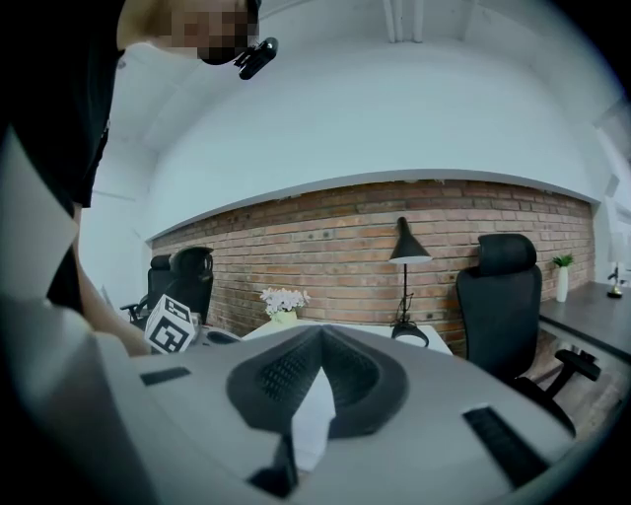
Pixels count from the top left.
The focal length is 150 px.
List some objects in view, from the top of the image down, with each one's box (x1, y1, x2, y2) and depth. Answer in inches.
1. black desk lamp: [389, 217, 432, 346]; 17.0 in
2. black office chair: [166, 247, 214, 324]; 24.1 in
3. white flower bouquet: [260, 288, 311, 317]; 26.0 in
4. white vase: [271, 311, 298, 325]; 26.7 in

